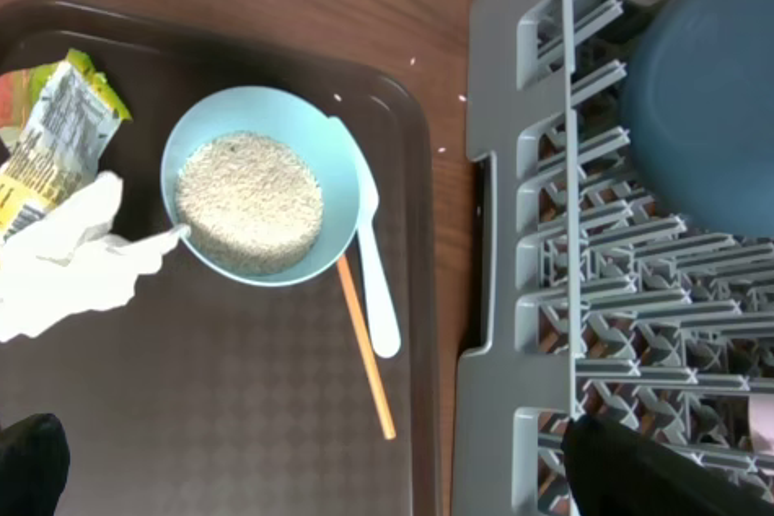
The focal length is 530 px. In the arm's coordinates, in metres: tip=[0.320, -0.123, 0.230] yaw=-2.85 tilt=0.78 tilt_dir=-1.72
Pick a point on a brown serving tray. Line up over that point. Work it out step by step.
Brown serving tray: at (202, 383)
Spot straight below the gripper: (160, 396)
Error right in the image ≈ 0.024 m
Error up in the image ≈ 0.007 m
Image right, in the arm's axes = (cos(yaw), sin(yaw)) = (cos(-2.85), sin(-2.85)) = (-0.958, -0.287)
Image up, in the arm's axes = (-sin(yaw), cos(yaw)) = (0.287, -0.958)
Move = error right × image right + error up × image up = 0.024 × (-0.958, -0.287) + 0.007 × (0.287, -0.958) = (-0.021, -0.014) m
Target = tip + move = (0.320, -0.123) + (-0.021, -0.014) = (0.299, -0.137) m
Distance to move = √((-0.021)² + (-0.014)²) = 0.025 m
Lined up before moving (within 0.02 m)? 0.025 ≥ 0.02, so no
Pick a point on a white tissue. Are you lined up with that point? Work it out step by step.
White tissue: at (67, 272)
Spot straight below the gripper: (160, 396)
Error right in the image ≈ -0.054 m
Error up in the image ≈ 0.062 m
Image right, in the arm's axes = (cos(yaw), sin(yaw)) = (cos(-2.85), sin(-2.85)) = (-0.958, -0.287)
Image up, in the arm's axes = (-sin(yaw), cos(yaw)) = (0.287, -0.958)
Move = error right × image right + error up × image up = -0.054 × (-0.958, -0.287) + 0.062 × (0.287, -0.958) = (0.070, -0.044) m
Target = tip + move = (0.320, -0.123) + (0.070, -0.044) = (0.390, -0.167) m
Distance to move = √(0.070² + (-0.044)²) = 0.083 m
Lined up (within 0.02 m)? 0.083 ≥ 0.02, so no
